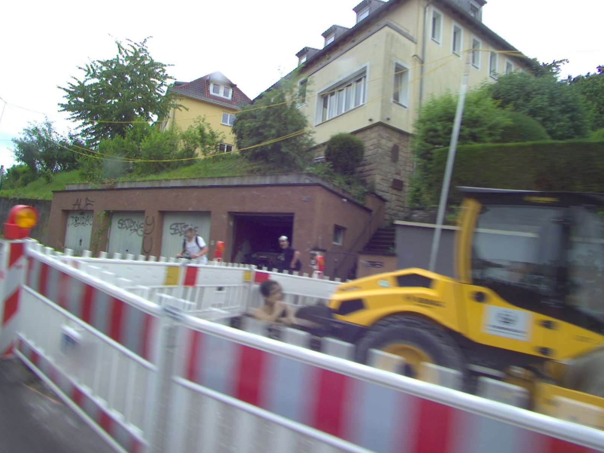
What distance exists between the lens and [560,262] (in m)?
3.94

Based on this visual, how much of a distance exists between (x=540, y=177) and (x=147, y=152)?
13.9 metres

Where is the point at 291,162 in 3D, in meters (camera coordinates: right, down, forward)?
(-0.36, -2.06, 12.67)

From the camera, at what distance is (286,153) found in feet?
39.1

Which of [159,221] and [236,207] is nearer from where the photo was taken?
[236,207]

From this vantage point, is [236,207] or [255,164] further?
[255,164]

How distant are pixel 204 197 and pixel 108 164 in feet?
22.9

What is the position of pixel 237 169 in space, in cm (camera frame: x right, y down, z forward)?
(-231, -193, 1322)

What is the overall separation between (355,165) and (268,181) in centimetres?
485

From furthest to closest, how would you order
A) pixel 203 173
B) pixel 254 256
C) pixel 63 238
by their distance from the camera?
pixel 63 238, pixel 203 173, pixel 254 256

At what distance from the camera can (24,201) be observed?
56.6 ft

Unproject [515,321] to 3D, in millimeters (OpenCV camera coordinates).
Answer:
(2285, 979, 4023)

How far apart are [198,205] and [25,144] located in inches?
661

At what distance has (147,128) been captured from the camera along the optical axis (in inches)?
712

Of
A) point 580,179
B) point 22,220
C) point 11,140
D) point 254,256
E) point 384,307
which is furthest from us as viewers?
point 11,140

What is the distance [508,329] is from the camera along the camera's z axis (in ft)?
13.3

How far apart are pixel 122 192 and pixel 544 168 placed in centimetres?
1282

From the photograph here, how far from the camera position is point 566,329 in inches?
152

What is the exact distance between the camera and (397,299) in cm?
453

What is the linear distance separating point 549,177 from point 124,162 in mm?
17395

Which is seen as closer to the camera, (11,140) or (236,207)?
(236,207)

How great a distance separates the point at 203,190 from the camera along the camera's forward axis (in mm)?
11604

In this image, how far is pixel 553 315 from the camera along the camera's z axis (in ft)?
12.9
